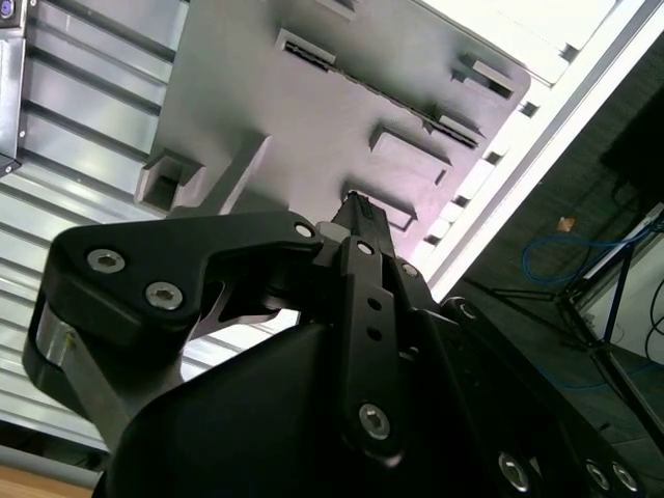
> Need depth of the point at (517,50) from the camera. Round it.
26 cm
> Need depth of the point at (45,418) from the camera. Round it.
49 cm
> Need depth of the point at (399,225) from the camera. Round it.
32 cm
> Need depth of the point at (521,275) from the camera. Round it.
134 cm
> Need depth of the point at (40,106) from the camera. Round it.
29 cm
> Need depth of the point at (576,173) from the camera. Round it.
115 cm
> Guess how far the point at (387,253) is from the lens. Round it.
13 cm
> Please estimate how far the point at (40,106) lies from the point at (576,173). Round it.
125 cm
